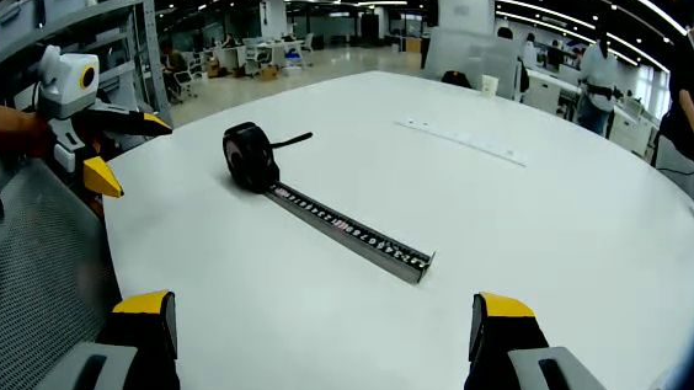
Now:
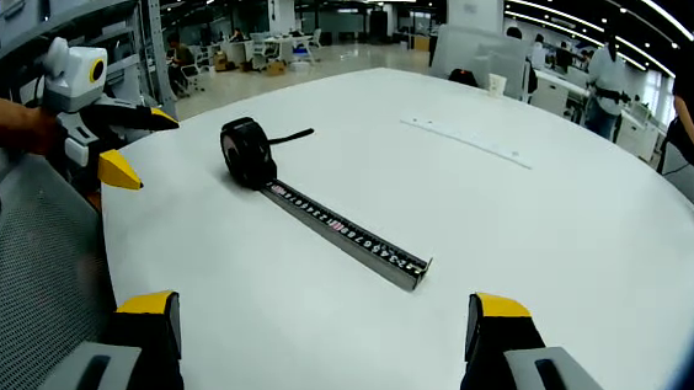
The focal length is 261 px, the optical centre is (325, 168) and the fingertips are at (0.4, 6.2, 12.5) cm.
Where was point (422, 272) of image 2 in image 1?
[425, 266]
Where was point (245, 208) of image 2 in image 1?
[247, 211]
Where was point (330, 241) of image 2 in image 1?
[335, 240]
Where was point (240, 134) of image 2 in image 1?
[243, 139]
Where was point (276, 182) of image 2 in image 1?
[279, 185]
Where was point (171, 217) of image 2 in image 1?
[171, 220]
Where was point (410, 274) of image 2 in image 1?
[414, 268]
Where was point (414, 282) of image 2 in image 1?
[418, 275]
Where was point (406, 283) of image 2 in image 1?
[411, 277]
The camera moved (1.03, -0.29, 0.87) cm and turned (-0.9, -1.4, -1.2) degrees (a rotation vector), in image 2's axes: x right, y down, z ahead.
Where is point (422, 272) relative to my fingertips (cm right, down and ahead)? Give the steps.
Match in image 1: (425, 266)
Lens distortion: too large to triangulate
Depth by eye ≈ 20.3 cm
Right of the camera ≈ 8.4 cm
Down from the camera ≈ 9.1 cm
Offset = (right, down, depth) - fingertips = (8.4, 9.1, 20.3) - (0.4, 6.2, 12.5) = (8.0, 2.9, 7.8) cm
Between the fingers? no
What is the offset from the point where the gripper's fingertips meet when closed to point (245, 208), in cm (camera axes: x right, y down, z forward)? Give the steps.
Match in image 1: (247, 211)
Lens distortion: small
With the camera's turn undone = (247, 211) rotated by (0.9, 1.4, 1.2) degrees = (253, 205)
Parallax in x = 253 - 245 = 8 px, too small to triangulate
Depth by eye ≈ 30.8 cm
Right of the camera ≈ -9.8 cm
Down from the camera ≈ 4.9 cm
Offset = (right, down, depth) - fingertips = (-9.8, 4.9, 30.8) - (0.4, 6.2, 12.5) = (-10.2, -1.3, 18.3) cm
Between the fingers? no
